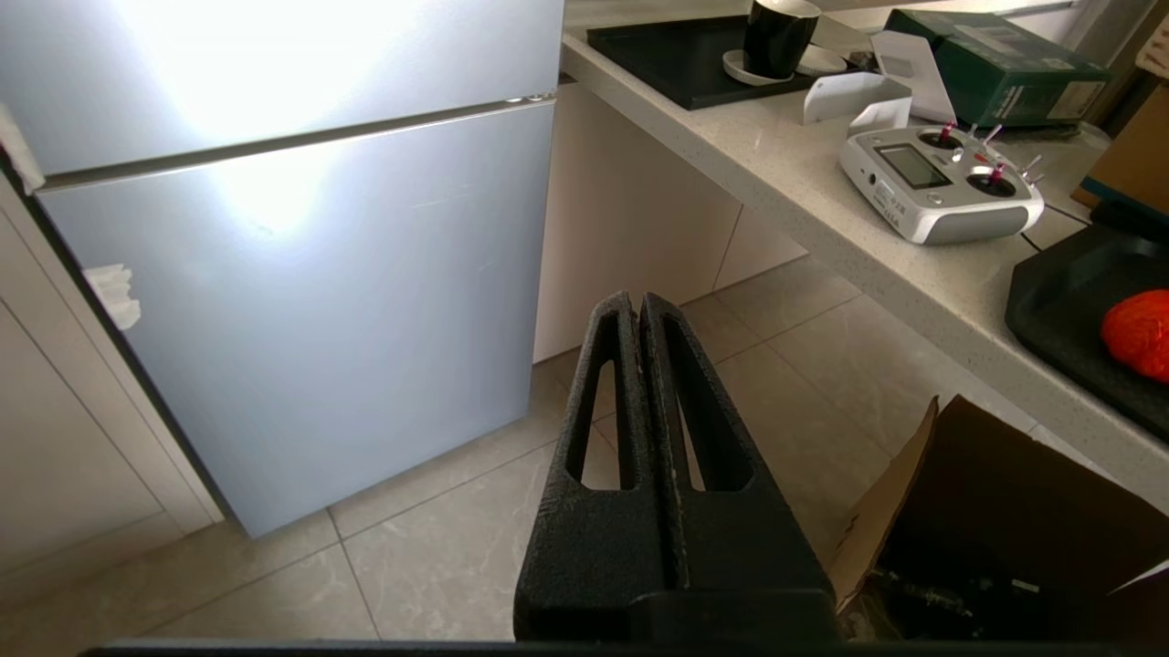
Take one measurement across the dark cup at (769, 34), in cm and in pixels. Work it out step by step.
True span: about 8.2 cm
Endpoints: (747, 29), (808, 44)
Span in pixels = sqrt((808 - 747)^2 + (44 - 29)^2) = 63 px
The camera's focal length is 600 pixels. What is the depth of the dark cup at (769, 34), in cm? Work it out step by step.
Distance = focal length * true span / span in pixels = 600 * 8.2 / 63 = 78.1 cm
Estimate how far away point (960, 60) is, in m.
0.790
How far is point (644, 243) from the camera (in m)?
1.356
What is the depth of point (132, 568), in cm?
107.2
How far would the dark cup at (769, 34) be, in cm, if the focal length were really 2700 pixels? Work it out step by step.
Distance = focal length * true span / span in pixels = 2700 * 8.2 / 63 = 351.4 cm
